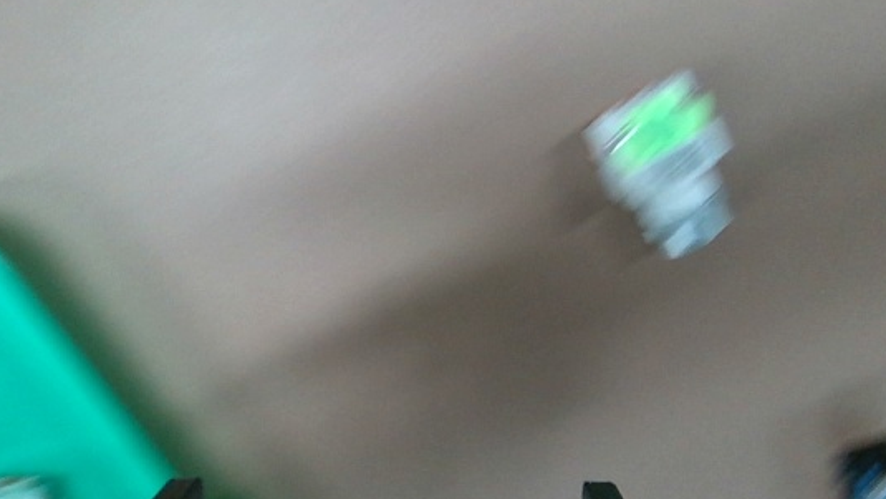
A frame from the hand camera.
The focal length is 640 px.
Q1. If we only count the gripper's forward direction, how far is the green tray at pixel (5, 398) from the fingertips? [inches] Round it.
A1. 4

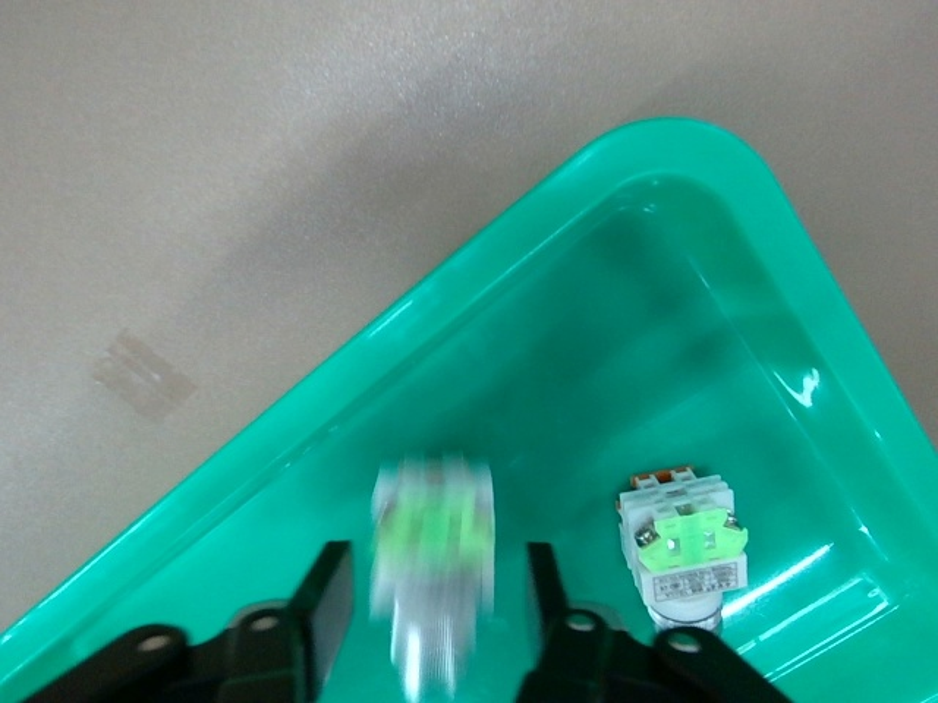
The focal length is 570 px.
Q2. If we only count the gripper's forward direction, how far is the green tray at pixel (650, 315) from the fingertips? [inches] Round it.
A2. 1

